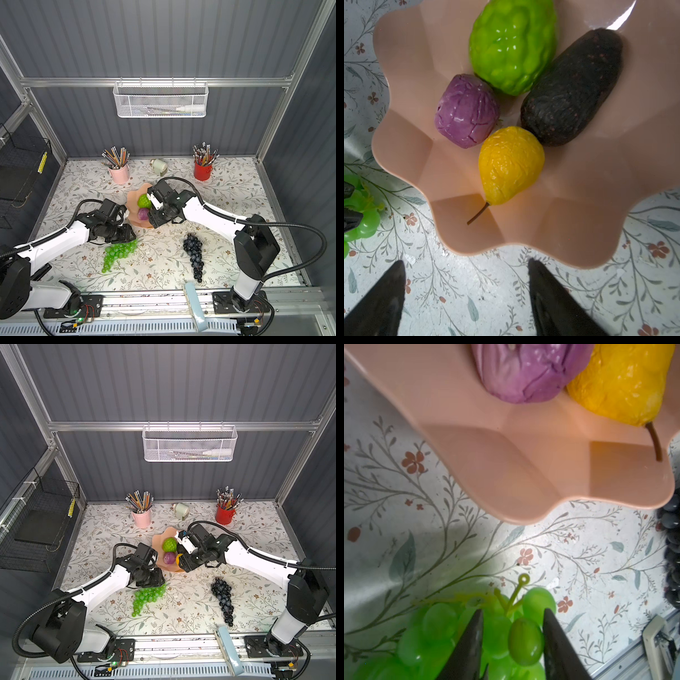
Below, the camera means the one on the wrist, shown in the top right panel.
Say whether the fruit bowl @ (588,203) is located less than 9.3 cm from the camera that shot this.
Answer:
No.
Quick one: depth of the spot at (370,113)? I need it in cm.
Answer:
That's 19.9 cm.
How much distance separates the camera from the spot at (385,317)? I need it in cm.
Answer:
The spot at (385,317) sits about 6.6 cm away.
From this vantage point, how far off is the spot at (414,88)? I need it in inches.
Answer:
Roughly 6.4 in.
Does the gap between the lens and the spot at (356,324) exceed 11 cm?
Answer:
No.
